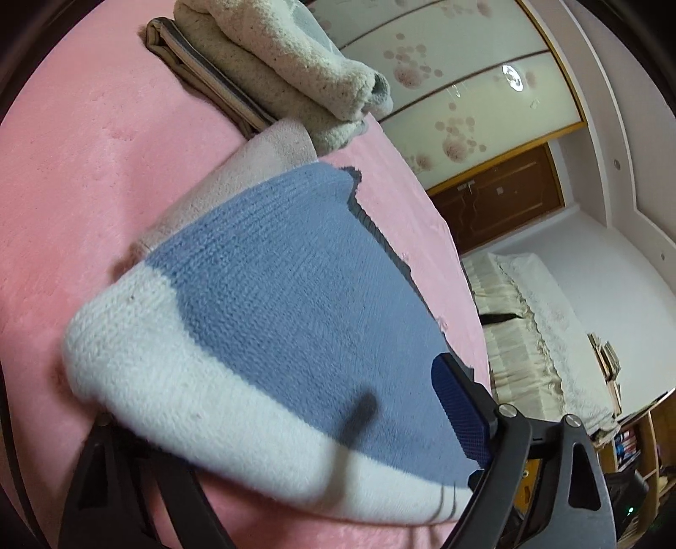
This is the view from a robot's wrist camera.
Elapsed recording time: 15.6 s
**What's the camera depth reading for pixel (440, 291)? Roughly is fine. Tell me briefly.**
Estimated at 49 cm.

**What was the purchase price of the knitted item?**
The photo cannot show that.

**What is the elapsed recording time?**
15.6 s

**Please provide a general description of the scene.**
The view shows a room in which folded textiles, including a blue and white knitted item, lie on a pink, soft-looking surface. Black gripper parts are visible along the lower edge of the image. In the background are pale panels with a floral pattern, a brown wooden panel, a piece of furniture draped in a cream cover and some shelving.

**As seen in the photo, which lies farther from the camera: pixel (464, 219) or the beige cloth at (258, 165)? Answer in a sentence.**
Pixel (464, 219) is deeper.

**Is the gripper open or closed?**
It is open.

